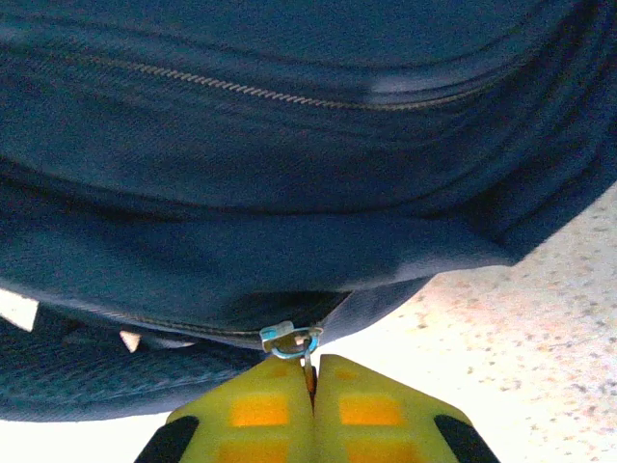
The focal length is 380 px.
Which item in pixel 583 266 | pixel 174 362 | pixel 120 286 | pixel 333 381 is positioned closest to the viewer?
pixel 333 381

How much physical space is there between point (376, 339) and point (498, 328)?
0.05m

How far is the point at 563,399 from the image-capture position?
0.15m

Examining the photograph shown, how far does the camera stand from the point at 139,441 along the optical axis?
0.17m

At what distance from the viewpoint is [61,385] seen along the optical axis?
0.355 feet

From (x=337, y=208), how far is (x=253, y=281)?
0.120 ft

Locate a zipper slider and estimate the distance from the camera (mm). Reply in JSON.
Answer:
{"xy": [289, 338], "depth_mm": 97}

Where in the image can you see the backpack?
[289, 145]

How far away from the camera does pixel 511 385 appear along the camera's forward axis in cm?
15.0

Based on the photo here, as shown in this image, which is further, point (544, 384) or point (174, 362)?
point (544, 384)

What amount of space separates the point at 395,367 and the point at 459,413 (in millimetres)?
97

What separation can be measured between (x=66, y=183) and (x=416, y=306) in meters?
0.13

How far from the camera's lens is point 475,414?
15.3 centimetres

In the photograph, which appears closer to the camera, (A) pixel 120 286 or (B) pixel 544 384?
(A) pixel 120 286

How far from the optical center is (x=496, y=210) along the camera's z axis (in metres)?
0.14

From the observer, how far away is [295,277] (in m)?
0.10

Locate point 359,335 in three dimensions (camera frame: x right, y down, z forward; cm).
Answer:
(2.1, 4.2, 15.9)

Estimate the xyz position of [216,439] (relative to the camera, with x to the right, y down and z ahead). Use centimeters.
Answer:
(-1.4, 3.1, 5.8)

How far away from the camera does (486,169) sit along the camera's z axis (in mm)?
126
